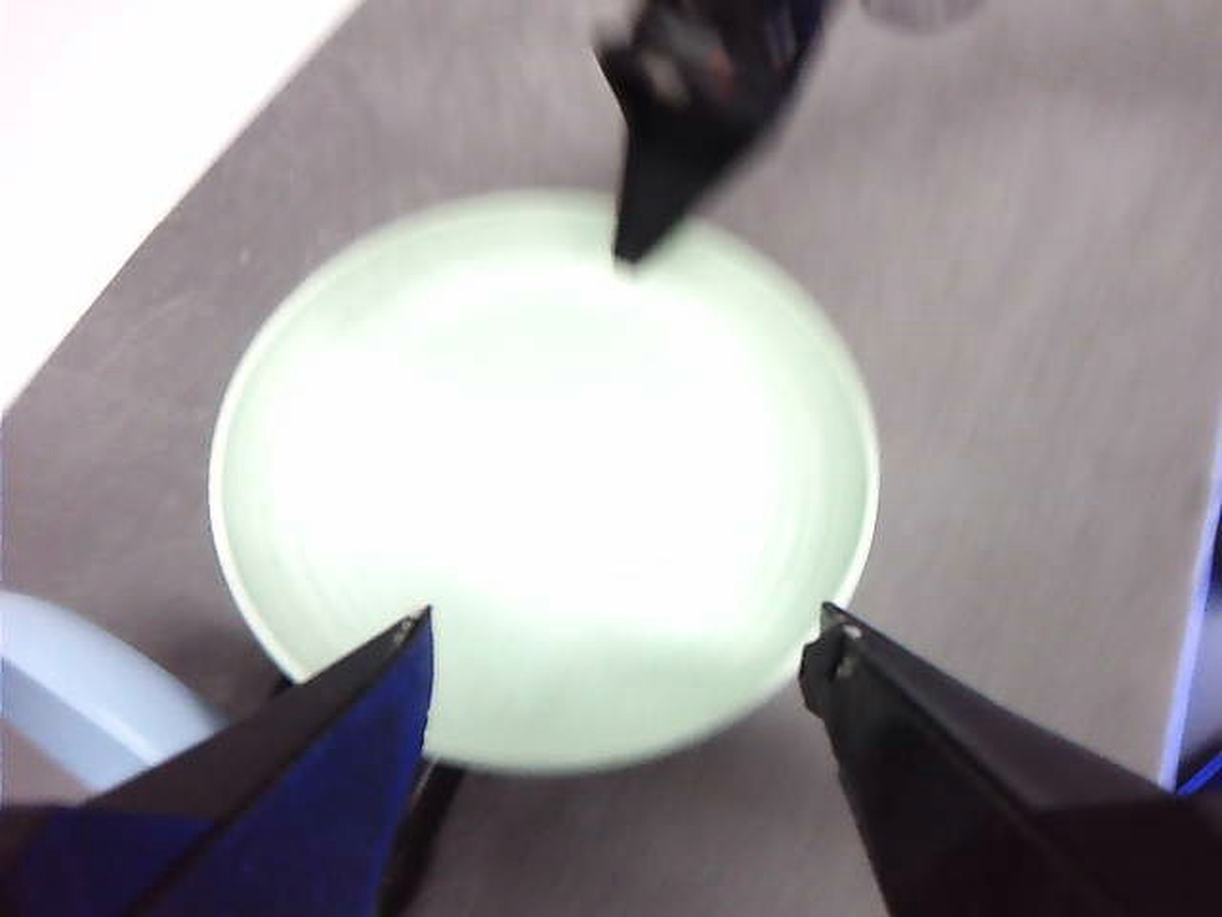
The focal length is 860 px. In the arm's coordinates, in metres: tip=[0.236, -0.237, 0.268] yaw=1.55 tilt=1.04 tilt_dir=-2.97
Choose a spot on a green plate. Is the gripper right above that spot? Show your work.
Green plate: at (527, 438)
Spot straight below the gripper: below the picture
Error right in the picture: about -0.074 m
Error up in the picture: about 0.141 m
Picture right, in the arm's axes = (cos(yaw), sin(yaw)) = (cos(1.55), sin(1.55)) = (0.021, 1.000)
Picture up, in the arm's axes = (-sin(yaw), cos(yaw)) = (-1.000, 0.021)
Move = error right * picture right + error up * picture up = -0.074 * (0.021, 1.000) + 0.141 * (-1.000, 0.021) = (-0.143, -0.071) m
Goal = tip + move = (0.236, -0.237) + (-0.143, -0.071) = (0.093, -0.308) m
Distance to move = sqrt((-0.143)^2 + (-0.071)^2) = 0.160 m
Lined up (within 0.02 m)? 0.160 >= 0.02, so no
